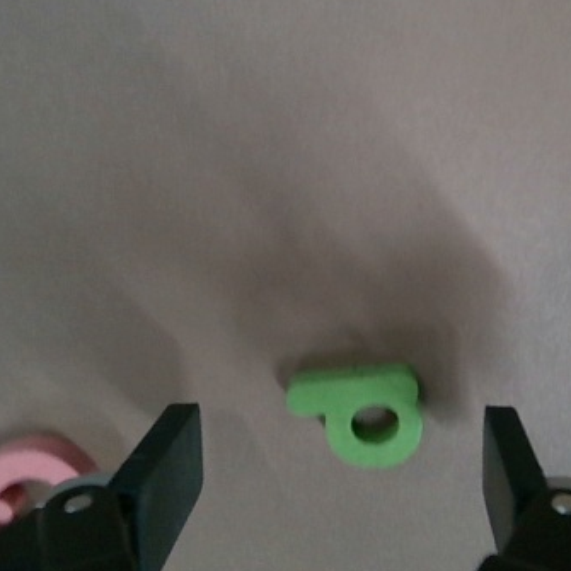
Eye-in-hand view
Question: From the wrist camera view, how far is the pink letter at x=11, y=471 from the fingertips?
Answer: Around 0.080 m

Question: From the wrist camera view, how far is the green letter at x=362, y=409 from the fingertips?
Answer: Around 0.013 m

